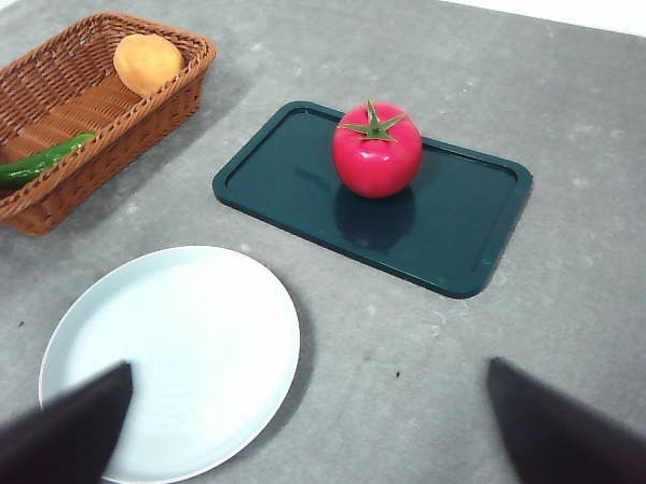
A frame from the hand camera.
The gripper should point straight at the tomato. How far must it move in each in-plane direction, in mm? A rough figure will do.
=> 54 right and 9 up
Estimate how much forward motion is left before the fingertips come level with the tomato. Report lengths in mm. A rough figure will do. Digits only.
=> 296
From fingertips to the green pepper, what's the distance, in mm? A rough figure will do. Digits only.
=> 436
